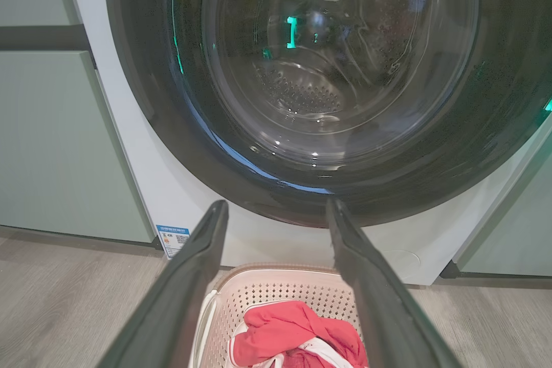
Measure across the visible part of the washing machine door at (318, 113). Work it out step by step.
Physical size ≈ 46.9 cm
Opposite edges: (144, 113), (541, 113)
Apparent size = 541 − 144 = 397 px
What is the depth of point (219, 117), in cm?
35.2
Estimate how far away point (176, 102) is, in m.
0.322
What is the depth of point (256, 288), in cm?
45.3
